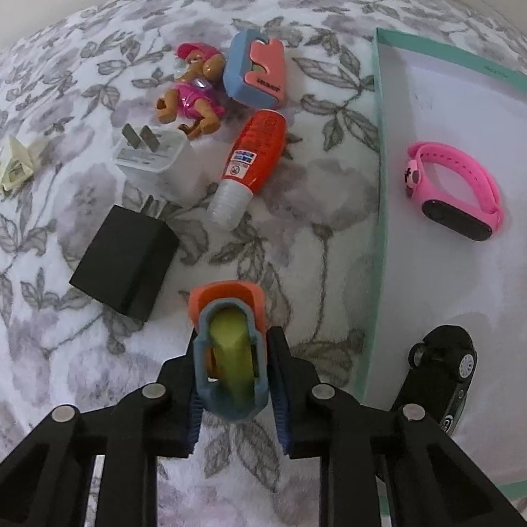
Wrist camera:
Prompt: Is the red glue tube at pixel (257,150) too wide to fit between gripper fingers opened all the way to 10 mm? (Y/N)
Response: Y.

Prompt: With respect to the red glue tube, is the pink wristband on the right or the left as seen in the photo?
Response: Right.

